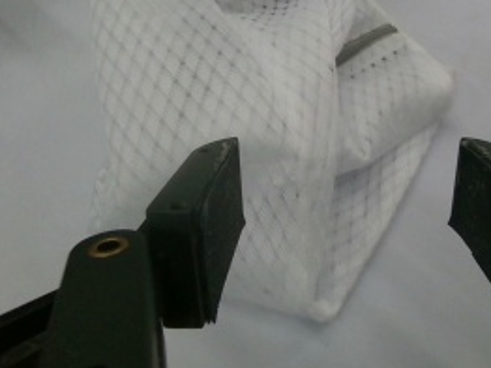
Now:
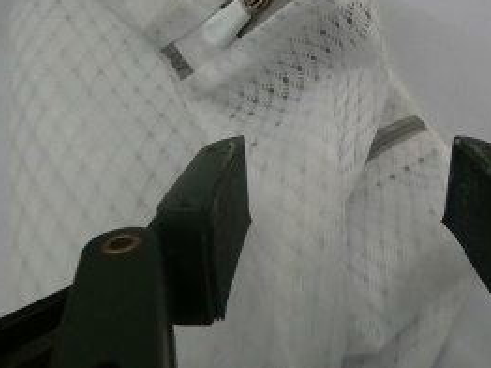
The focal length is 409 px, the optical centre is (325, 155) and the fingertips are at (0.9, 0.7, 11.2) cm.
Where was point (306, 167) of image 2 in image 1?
[305, 62]
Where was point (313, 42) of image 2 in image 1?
out of view
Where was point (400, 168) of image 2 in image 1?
[378, 58]
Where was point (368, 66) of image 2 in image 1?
out of view
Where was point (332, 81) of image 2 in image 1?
out of view
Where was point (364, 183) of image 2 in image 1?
[351, 71]
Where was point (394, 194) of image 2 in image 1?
[376, 80]
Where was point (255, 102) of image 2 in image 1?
[264, 9]
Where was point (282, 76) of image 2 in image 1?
out of view
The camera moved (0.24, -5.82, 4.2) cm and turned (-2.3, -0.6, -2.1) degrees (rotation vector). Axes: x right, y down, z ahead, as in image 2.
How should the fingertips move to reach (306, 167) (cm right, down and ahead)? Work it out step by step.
Match in image 1: (305, 62)
Lens distortion: small
Without the rotation = (305, 62) rotated by (2.3, 0.6, 2.1) degrees = (313, 44)
Parallax in y = 44 − 167 = -123 px
Pixels from centre = 44 − 155 = -111 px
Depth = (focal length × move down − pixels from centre × move ahead) ÷ parallax = (409 × (-5.82) − (-111) × 4.2) ÷ (-123) = (-2380.38 − (-466.2)) ÷ (-123) = -1914.18 ÷ (-123) = 15.6 cm
Right of the camera = (x − centre x) × depth ÷ focal length = (306 − 325) × 15.6 ÷ 409 = -0.7 cm
Down from the camera = (y − centre y) × depth ÷ focal length = (167 − 155) × 15.6 ÷ 409 = 0.5 cm
Offset = (right, down, depth) − fingertips = (-0.7, 0.5, 15.6) − (0.9, 0.7, 11.2) = (-1.6, -0.2, 4.4) cm
Between the fingers? no
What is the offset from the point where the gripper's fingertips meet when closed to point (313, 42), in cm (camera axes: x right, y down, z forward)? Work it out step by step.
Match in image 1: out of view, so can't triangulate
Estimated depth ≈ 16.0 cm
Right of the camera = (x − centre x) × depth ÷ focal length = (313 − 325) × 16.0 ÷ 409 = -0.5 cm
Down from the camera = (y − centre y) × depth ÷ focal length = (42 − 155) × 16.0 ÷ 409 = -4.4 cm
Offset = (right, down, depth) − fingertips = (-0.5, -4.4, 16.0) − (0.9, 0.7, 11.2) = (-1.4, -5.1, 4.8) cm
Between the fingers? no
